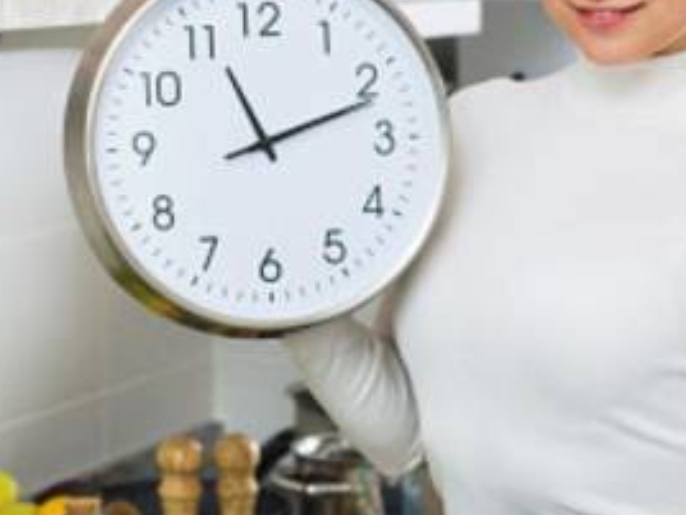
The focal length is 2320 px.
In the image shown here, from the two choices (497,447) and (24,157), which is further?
(24,157)

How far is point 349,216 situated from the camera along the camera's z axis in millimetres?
1653

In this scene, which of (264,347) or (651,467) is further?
(264,347)

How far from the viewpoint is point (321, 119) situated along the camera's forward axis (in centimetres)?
165

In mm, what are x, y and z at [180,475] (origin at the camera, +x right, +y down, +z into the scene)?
(-175, 234, 2490)

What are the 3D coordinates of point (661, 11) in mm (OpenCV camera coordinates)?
(221, -171, 1628)

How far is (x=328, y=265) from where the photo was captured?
1.64 m

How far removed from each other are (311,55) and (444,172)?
127 mm

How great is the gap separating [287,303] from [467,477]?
0.18 metres

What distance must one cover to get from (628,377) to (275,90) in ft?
1.04

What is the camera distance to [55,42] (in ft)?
8.94

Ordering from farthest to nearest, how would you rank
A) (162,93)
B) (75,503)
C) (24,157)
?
(24,157) > (75,503) > (162,93)

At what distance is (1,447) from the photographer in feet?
8.84

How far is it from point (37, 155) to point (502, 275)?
3.93 ft

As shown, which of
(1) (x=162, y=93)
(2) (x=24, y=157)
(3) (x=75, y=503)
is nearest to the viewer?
(1) (x=162, y=93)

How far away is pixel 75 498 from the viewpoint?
2.48 meters

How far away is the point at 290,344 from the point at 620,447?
0.25 metres

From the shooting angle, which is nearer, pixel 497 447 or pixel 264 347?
pixel 497 447

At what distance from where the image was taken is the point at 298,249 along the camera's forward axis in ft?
5.37

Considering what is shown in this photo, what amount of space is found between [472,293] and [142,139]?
0.85ft

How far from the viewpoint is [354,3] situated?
166 centimetres

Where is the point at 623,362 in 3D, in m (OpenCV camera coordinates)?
(0.19, 0.07, 1.60)

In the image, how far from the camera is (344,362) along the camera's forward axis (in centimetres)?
170
